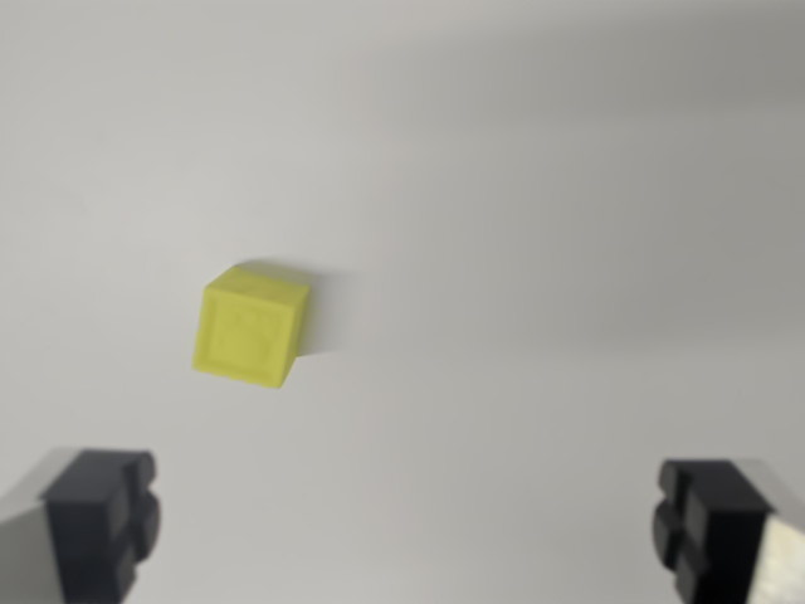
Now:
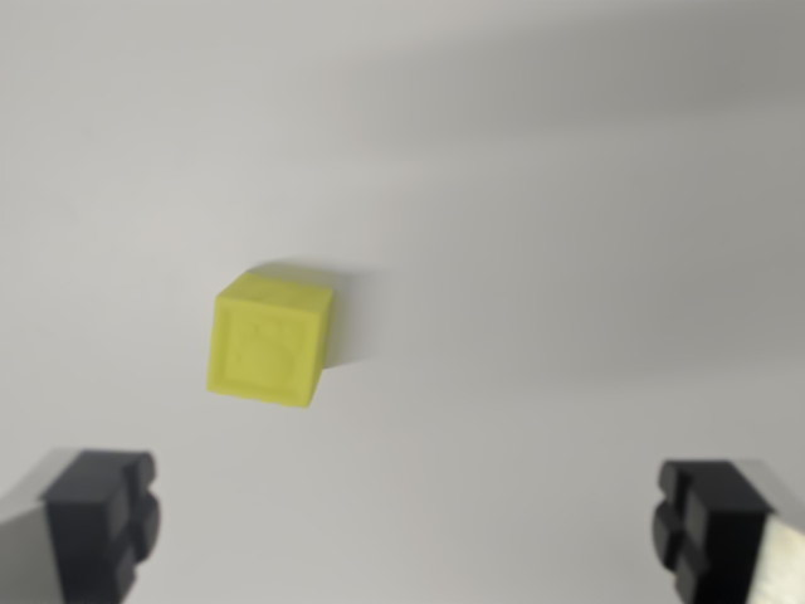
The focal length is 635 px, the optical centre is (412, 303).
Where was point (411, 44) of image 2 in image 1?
[388, 79]
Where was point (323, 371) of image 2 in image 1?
[297, 358]
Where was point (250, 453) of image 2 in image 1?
[227, 428]
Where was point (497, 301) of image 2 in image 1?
[452, 305]
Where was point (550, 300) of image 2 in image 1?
[498, 307]
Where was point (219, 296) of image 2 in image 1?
[207, 286]
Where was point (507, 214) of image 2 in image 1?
[464, 230]
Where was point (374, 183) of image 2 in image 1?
[349, 196]
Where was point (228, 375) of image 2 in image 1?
[211, 356]
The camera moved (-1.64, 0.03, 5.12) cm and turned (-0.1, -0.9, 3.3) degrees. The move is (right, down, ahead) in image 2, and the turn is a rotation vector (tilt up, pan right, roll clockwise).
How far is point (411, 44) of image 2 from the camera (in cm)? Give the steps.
In image 1: (388, 79)
Lens distortion: small
Without the rotation = (388, 79) rotated by (0.1, 0.9, -3.3) degrees = (385, 79)
Shift in y = 79 − 44 = 35 px
Pixels from centre = 79 − 303 = -224 px
Depth = (focal length × move down − pixels from centre × move ahead) / shift = (635 × 0.03 − (-224) × 5.12) / 35 = (19.05 − (-1146.88)) / 35 = 1165.93 / 35 = 33.3 cm
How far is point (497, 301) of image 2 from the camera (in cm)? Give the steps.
In image 1: (452, 305)
Lens distortion: small
Without the rotation = (452, 305) rotated by (0.1, 0.9, -3.3) degrees = (462, 301)
Shift in x = 462 − 497 = -35 px
Pixels from centre = 462 − 412 = 50 px
Depth = (focal length × move right − pixels from centre × move ahead) / shift = (635 × (-1.64) − 50 × 5.12) / (-35) = (-1041.4 − 256) / (-35) = -1297.4 / (-35) = 37.1 cm
